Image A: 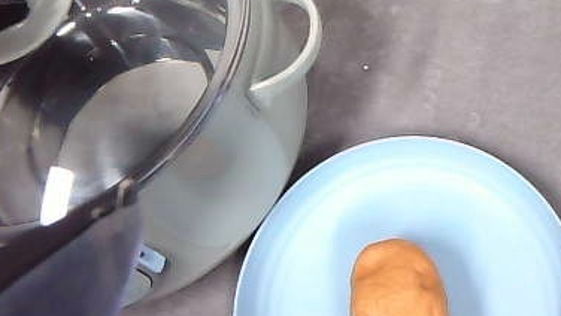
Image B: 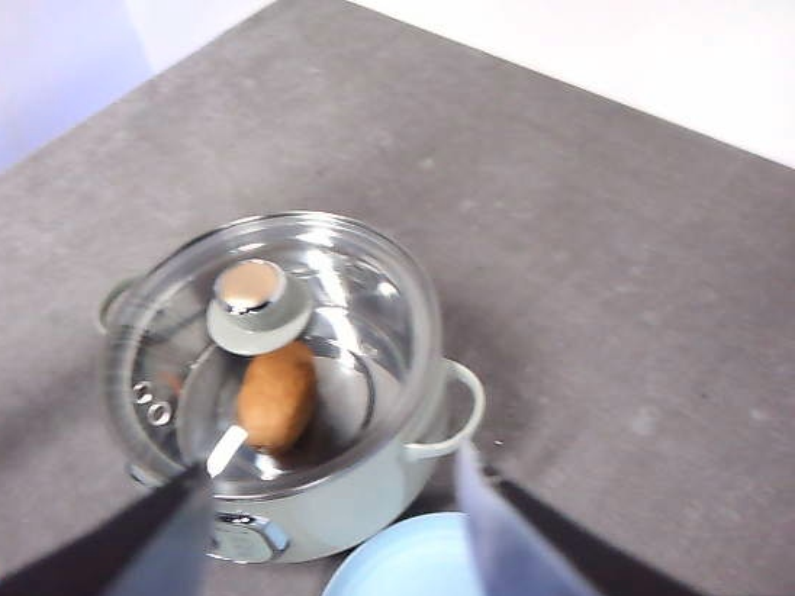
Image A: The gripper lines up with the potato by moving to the right.
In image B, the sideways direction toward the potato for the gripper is left.
